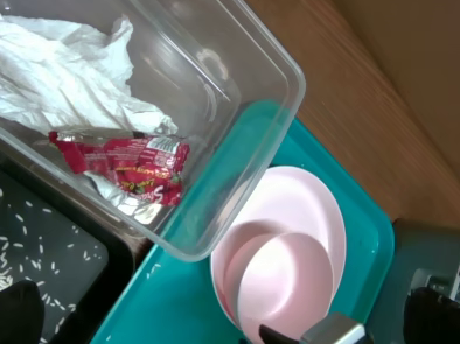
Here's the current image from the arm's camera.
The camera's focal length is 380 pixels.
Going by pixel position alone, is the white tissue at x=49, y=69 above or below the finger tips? Above.
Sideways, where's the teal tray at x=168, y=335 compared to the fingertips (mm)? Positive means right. -55
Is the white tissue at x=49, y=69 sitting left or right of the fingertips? left
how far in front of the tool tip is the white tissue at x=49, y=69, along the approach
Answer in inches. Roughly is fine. 8
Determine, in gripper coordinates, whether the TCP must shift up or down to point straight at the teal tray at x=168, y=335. down
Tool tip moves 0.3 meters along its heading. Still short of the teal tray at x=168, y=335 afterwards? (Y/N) N.
